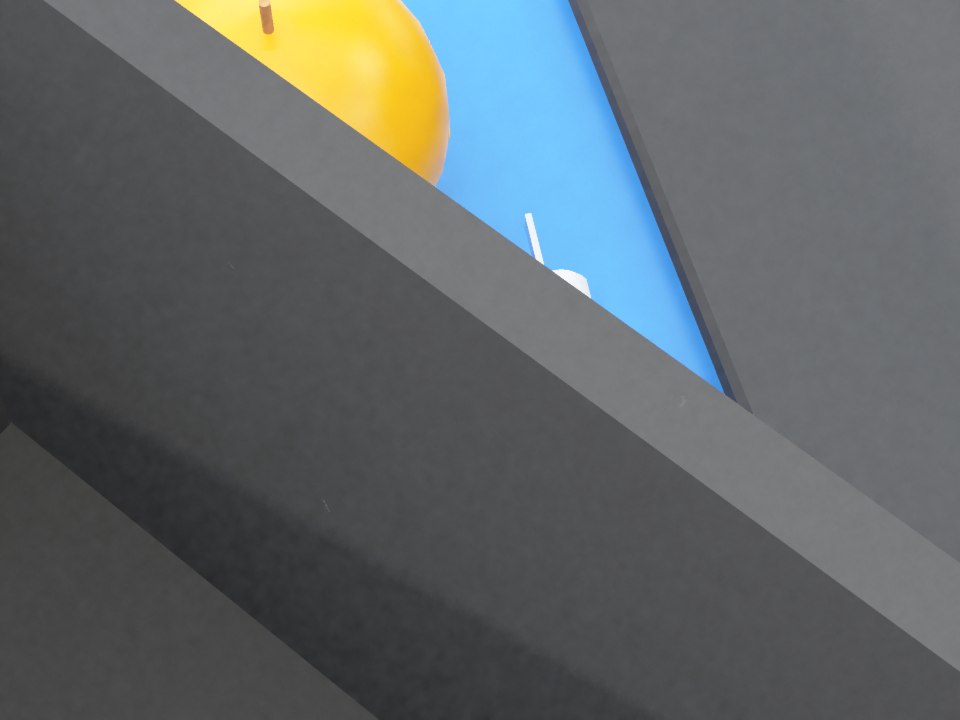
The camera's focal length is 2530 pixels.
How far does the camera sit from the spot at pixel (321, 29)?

55.0 centimeters

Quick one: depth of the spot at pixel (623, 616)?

39.2 centimeters

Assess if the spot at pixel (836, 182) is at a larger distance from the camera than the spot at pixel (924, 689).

yep

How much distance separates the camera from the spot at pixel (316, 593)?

50.7 centimeters

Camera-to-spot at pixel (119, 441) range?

52.7 centimeters

